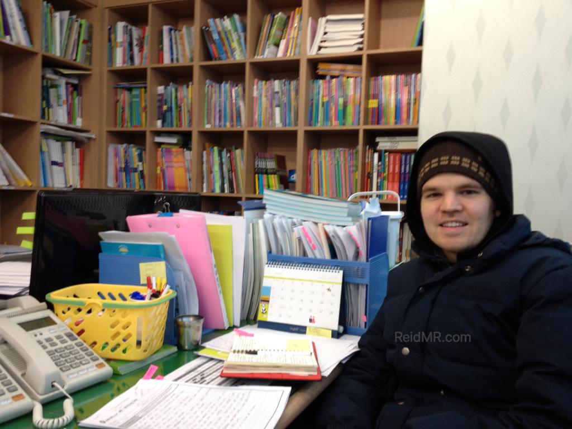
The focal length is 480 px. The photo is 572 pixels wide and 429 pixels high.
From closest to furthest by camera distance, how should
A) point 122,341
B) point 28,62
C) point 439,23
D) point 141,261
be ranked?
point 122,341 < point 141,261 < point 439,23 < point 28,62

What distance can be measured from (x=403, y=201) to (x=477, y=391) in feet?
6.84

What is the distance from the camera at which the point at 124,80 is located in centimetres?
388

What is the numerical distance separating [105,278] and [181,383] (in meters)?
0.48

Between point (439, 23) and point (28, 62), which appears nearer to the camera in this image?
point (439, 23)

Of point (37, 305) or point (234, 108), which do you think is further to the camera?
point (234, 108)

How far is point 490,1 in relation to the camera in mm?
2475

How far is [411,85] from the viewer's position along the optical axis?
2910 mm

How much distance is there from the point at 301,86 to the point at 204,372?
2.40 meters

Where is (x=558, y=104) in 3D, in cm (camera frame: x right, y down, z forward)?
(136, -55, 238)

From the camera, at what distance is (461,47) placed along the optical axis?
2.55 metres

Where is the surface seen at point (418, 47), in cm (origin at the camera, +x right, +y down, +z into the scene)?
(79, -99, 283)

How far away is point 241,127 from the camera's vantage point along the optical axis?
3.33m

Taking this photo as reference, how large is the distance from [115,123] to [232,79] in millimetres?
993

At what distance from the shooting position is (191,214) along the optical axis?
1.46m

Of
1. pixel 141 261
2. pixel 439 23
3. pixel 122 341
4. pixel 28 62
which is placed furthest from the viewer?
pixel 28 62

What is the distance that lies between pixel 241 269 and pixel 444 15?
1972mm

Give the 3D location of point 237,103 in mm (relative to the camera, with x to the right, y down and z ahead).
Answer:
(-343, -791, 3375)

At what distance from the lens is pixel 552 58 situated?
238 cm

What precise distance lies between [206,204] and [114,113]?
106cm

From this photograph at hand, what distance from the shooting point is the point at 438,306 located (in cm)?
111

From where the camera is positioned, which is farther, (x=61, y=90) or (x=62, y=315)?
(x=61, y=90)

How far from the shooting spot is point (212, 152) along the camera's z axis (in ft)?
11.2
